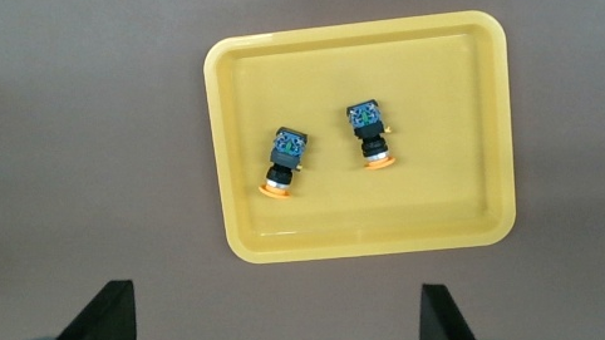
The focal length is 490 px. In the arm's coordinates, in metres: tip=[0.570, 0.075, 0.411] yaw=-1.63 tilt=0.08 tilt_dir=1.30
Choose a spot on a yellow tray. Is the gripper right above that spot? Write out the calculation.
Yellow tray: pixel (433, 72)
Spot straight below the gripper: (330, 134)
Error right in the picture ≈ 0.119 m
Error up in the picture ≈ 0.071 m
Picture right, in the arm's axes = (cos(yaw), sin(yaw)) = (cos(-1.63), sin(-1.63)) = (-0.059, -0.998)
Picture up, in the arm's axes = (-sin(yaw), cos(yaw)) = (0.998, -0.059)
Move = error right × picture right + error up × picture up = 0.119 × (-0.059, -0.998) + 0.071 × (0.998, -0.059) = (0.064, -0.123) m
New position = tip + move = (0.570, 0.075) + (0.064, -0.123) = (0.634, -0.048) m
Distance to move = √(0.064² + (-0.123)²) = 0.139 m
Lined up (within 0.02 m)? 0.139 ≥ 0.02, so no
